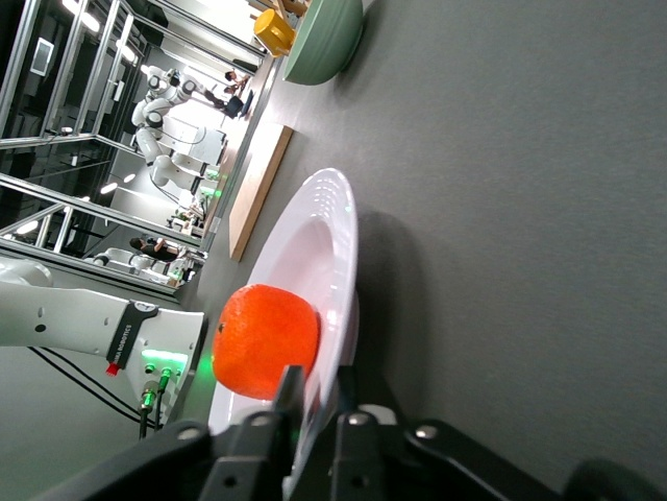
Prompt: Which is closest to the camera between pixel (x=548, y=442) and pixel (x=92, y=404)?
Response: pixel (x=548, y=442)

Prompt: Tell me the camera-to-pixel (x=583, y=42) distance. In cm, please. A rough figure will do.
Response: 14 centimeters

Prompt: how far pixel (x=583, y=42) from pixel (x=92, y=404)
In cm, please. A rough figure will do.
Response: 93 centimeters

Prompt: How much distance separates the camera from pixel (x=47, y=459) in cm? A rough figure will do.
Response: 65 centimeters

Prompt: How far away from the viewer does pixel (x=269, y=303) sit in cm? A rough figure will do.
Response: 23 centimeters

